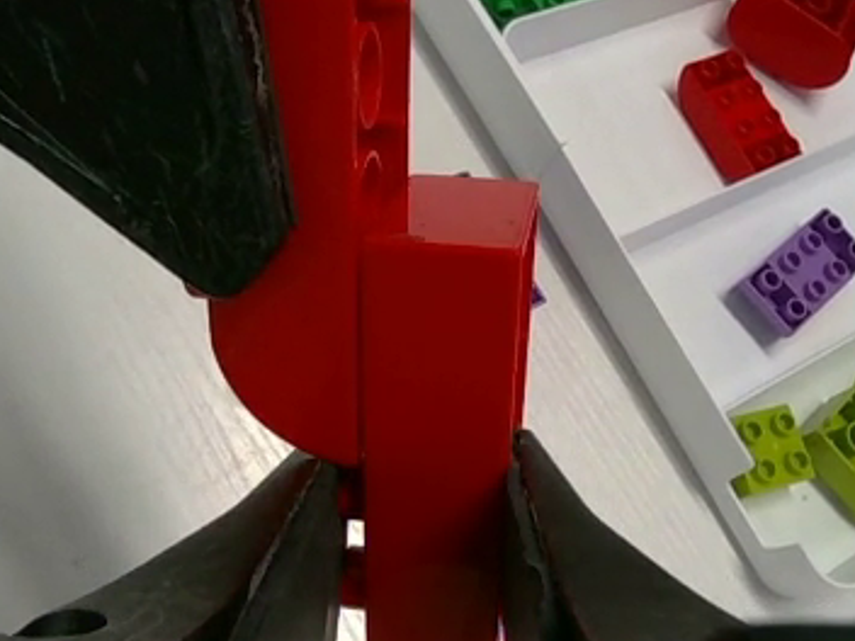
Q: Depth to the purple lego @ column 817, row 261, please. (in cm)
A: Approx. 41.9 centimetres.
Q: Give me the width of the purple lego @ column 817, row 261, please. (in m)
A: Approx. 0.030 metres.
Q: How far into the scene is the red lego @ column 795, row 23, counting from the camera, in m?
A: Approx. 0.443 metres.
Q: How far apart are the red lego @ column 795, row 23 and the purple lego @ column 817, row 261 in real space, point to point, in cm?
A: Approx. 11.6 centimetres.
